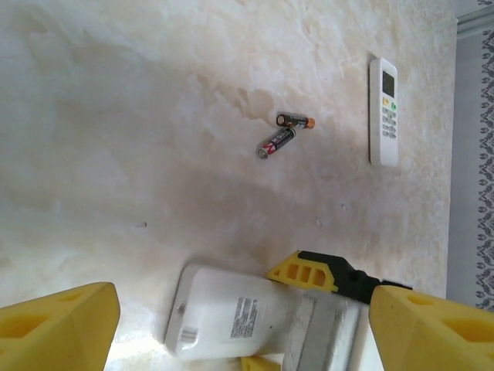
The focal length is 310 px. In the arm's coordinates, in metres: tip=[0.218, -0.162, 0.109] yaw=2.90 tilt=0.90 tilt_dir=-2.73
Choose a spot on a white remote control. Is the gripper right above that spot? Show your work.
White remote control: at (383, 135)
Where the gripper would land: (115, 256)
Error right in the picture: about 0.305 m
Error up in the picture: about 0.111 m
Picture right, in the arm's axes = (cos(yaw), sin(yaw)) = (cos(2.90), sin(2.90)) = (-0.971, 0.239)
Picture up, in the arm's axes = (-sin(yaw), cos(yaw)) = (-0.239, -0.971)
Move = error right * picture right + error up * picture up = 0.305 * (-0.971, 0.239) + 0.111 * (-0.239, -0.971) = (-0.323, -0.035) m
Target = tip + move = (0.218, -0.162) + (-0.323, -0.035) = (-0.105, -0.197) m
Distance to move = sqrt((-0.323)^2 + (-0.035)^2) = 0.325 m
Lined up (within 0.02 m)? 0.325 >= 0.02, so no
